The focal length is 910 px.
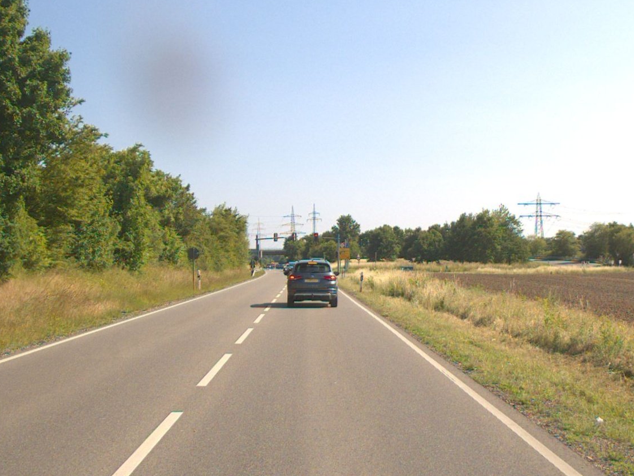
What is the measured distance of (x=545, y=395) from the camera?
35.2 ft

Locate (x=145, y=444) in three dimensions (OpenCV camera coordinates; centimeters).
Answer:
(-142, 164, 758)

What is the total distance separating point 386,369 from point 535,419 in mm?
4310

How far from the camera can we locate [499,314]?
23515 millimetres

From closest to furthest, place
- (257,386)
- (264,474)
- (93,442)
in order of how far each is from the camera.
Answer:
(264,474)
(93,442)
(257,386)

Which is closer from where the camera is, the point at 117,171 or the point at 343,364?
the point at 343,364

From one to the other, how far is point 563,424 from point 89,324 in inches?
636

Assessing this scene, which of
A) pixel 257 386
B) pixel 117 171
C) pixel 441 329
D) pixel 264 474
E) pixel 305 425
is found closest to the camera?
pixel 264 474

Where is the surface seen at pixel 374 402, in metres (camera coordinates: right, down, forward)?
(0.63, 1.73, 10.03)

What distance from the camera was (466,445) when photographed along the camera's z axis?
7628 mm

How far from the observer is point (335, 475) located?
662cm

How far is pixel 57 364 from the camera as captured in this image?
1358 cm

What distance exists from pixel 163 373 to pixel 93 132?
22433 millimetres

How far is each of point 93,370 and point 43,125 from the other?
1384 centimetres

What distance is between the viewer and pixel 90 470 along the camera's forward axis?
6.75 m

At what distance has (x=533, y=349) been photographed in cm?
1666

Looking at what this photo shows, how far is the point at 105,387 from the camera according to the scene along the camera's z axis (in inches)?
435

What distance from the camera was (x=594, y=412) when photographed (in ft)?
31.9

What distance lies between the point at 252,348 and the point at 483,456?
362 inches

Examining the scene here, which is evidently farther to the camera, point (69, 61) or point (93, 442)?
point (69, 61)

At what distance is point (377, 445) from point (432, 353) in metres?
8.26

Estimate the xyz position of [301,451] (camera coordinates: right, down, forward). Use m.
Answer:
(-0.12, 1.66, 7.41)

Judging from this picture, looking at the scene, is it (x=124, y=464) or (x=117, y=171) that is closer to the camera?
(x=124, y=464)
